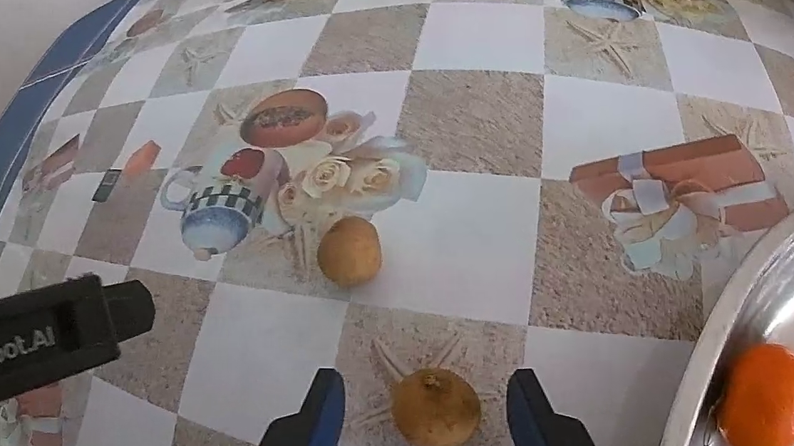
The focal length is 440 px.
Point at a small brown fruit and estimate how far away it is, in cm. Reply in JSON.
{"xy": [436, 411], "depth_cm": 12.1}
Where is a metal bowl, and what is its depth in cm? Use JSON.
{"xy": [780, 278], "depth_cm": 11.3}
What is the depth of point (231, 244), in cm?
18.7
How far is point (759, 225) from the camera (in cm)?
14.2
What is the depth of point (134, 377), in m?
0.168
